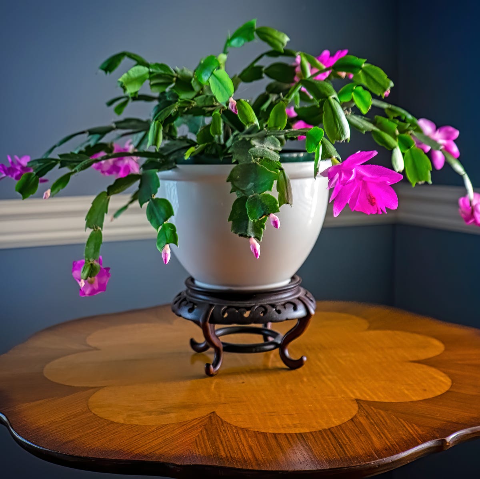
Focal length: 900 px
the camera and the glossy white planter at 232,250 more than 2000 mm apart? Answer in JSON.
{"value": false}
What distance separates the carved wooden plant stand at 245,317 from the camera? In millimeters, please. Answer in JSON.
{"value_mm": 1117}
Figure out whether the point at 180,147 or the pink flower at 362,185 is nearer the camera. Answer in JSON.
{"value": "pink flower at 362,185"}
